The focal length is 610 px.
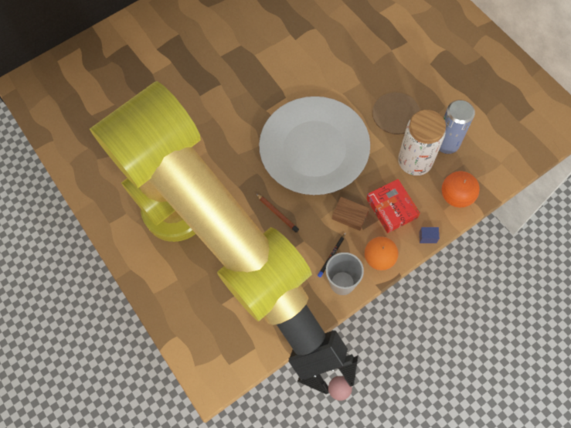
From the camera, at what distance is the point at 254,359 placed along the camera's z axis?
1134mm

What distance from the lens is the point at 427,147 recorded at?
3.728ft

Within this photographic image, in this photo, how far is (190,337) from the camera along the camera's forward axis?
3.786 ft

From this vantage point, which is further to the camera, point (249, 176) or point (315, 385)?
point (249, 176)

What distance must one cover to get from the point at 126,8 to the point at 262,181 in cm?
56.6

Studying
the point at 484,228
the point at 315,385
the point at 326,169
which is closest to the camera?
the point at 315,385

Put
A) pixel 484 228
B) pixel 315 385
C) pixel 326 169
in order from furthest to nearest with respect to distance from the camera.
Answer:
pixel 484 228 → pixel 326 169 → pixel 315 385

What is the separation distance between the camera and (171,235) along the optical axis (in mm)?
1195

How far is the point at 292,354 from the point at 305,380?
5.8 cm

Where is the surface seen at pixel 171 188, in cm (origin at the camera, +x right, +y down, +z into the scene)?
(-15.5, -3.5, 83.3)

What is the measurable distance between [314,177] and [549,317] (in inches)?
38.53

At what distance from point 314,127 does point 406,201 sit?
0.262 meters

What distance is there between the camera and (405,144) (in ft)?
3.878

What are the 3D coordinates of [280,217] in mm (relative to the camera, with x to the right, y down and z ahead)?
(-9, 7, 1227)

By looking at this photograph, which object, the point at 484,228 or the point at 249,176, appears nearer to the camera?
the point at 249,176

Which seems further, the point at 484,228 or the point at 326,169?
the point at 484,228

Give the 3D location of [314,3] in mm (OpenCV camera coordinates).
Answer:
(68, -498, 1433)

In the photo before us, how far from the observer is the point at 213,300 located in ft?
3.867

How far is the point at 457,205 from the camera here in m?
1.196

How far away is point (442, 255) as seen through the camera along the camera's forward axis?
1.879m

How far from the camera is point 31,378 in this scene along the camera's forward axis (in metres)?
1.792

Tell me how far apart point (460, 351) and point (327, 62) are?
0.941m

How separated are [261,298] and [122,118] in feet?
1.065
